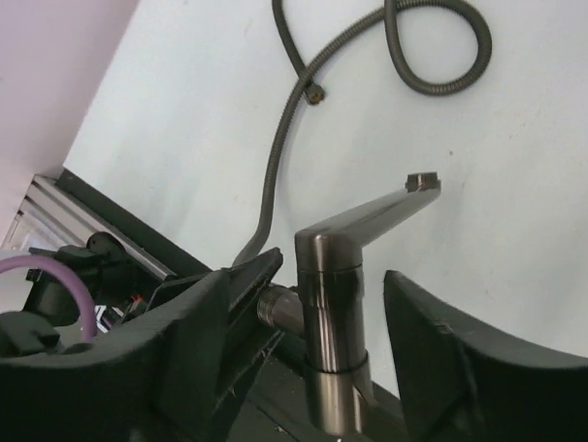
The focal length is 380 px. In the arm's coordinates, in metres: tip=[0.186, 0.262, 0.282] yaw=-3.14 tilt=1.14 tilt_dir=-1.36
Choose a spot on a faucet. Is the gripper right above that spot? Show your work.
Faucet: at (323, 313)
Where the gripper would land: (418, 300)
Offset right in the image ≈ 0.008 m, ignoring height (the point only appears left of the landing spot because of the viewpoint)
Offset up in the image ≈ -0.014 m
Image right, in the arm's axes = (cos(yaw), sin(yaw)) = (cos(-3.14), sin(-3.14)) = (-1.000, -0.002)
Image up, in the arm's axes = (-sin(yaw), cos(yaw)) = (0.002, -1.000)
Move = offset right * image right + offset up * image up = 0.008 * (-1.000, -0.002) + (-0.014) * (0.002, -1.000) = (-0.008, 0.014) m
New position = tip + move = (0.186, 0.262) + (-0.008, 0.014) = (0.178, 0.276) m
Length of the move = sqrt((-0.008)^2 + 0.014^2) = 0.016 m
Lined up (within 0.02 m)? 0.016 < 0.02, so yes
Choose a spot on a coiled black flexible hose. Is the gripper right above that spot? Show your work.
Coiled black flexible hose: at (386, 14)
Where the gripper would land: (418, 300)
Offset right in the image ≈ -0.010 m
Offset up in the image ≈ 0.324 m
Image right, in the arm's axes = (cos(yaw), sin(yaw)) = (cos(-3.14), sin(-3.14)) = (-1.000, -0.002)
Image up, in the arm's axes = (-sin(yaw), cos(yaw)) = (0.002, -1.000)
Move = offset right * image right + offset up * image up = -0.010 * (-1.000, -0.002) + 0.324 * (0.002, -1.000) = (0.011, -0.324) m
New position = tip + move = (0.186, 0.262) + (0.011, -0.324) = (0.197, -0.062) m
Length of the move = sqrt(0.011^2 + (-0.324)^2) = 0.324 m
Lined up (within 0.02 m)? 0.324 >= 0.02, so no
